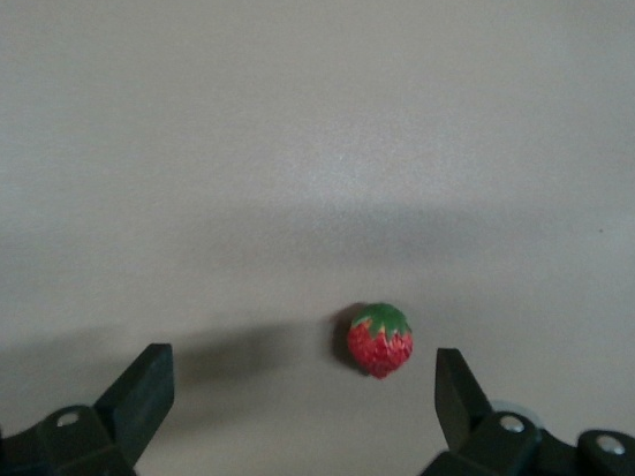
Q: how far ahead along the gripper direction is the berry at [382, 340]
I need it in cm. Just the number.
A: 4.2
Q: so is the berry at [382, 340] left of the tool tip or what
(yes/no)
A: no
